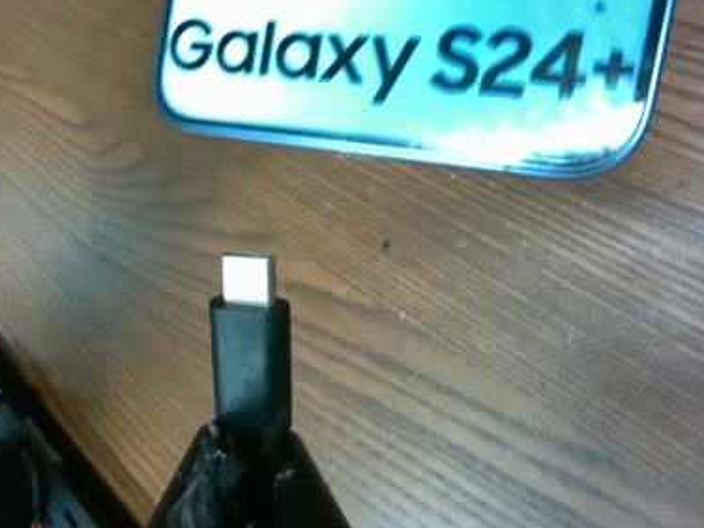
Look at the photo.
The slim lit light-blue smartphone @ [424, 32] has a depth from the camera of 8.7 cm.
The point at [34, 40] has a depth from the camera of 43.9 cm.
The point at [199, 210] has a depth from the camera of 34.5 cm.
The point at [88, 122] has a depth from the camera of 40.2 cm.
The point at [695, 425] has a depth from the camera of 22.5 cm.
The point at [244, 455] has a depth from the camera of 8.5 cm.
